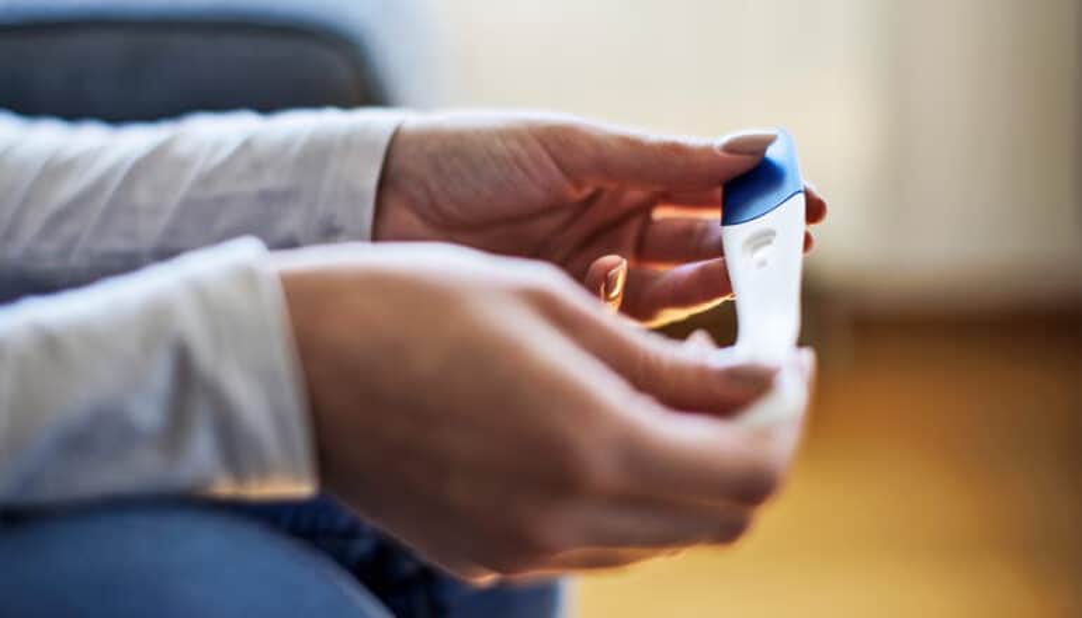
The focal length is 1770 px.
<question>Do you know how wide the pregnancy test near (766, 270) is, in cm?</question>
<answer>2.4 cm</answer>
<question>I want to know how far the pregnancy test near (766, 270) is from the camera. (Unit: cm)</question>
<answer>59.5 cm</answer>
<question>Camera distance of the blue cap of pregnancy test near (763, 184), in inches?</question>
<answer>25.3 in</answer>
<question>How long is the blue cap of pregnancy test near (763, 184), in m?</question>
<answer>0.038 m</answer>
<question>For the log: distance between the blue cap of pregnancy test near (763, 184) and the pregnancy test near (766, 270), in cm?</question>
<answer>5.9 cm</answer>
